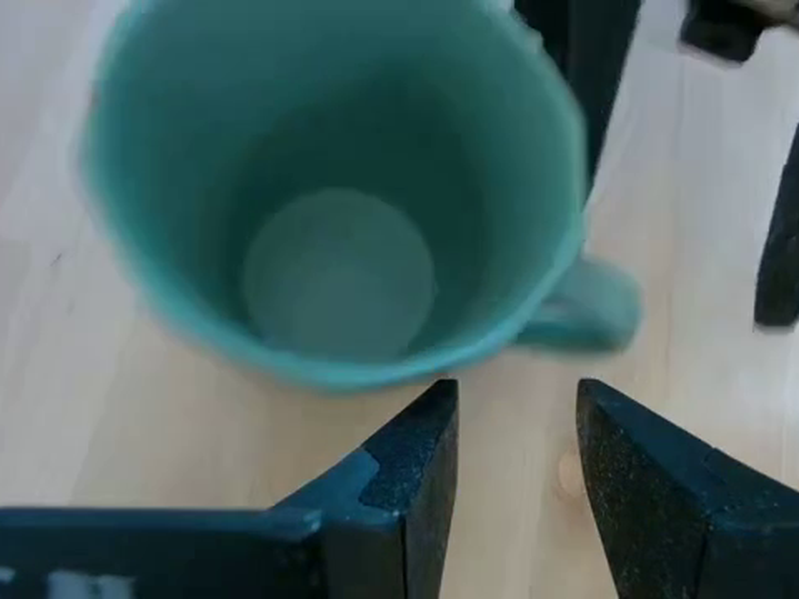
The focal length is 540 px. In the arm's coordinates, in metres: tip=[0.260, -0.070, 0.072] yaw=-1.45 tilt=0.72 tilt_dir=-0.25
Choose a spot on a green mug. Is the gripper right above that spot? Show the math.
Green mug: at (330, 200)
Where the gripper would land: (423, 433)
Error right in the image ~ -0.038 m
Error up in the image ~ 0.077 m
Image right, in the arm's axes = (cos(yaw), sin(yaw)) = (cos(-1.45), sin(-1.45)) = (0.121, -0.993)
Image up, in the arm's axes = (-sin(yaw), cos(yaw)) = (0.993, 0.121)
Move = error right * image right + error up * image up = -0.038 * (0.121, -0.993) + 0.077 * (0.993, 0.121) = (0.072, 0.047) m
Target = tip + move = (0.260, -0.070) + (0.072, 0.047) = (0.332, -0.023) m
Distance to move = sqrt(0.072**2 + 0.047**2) = 0.086 m
Lined up (within 0.02 m)? 0.086 >= 0.02, so no
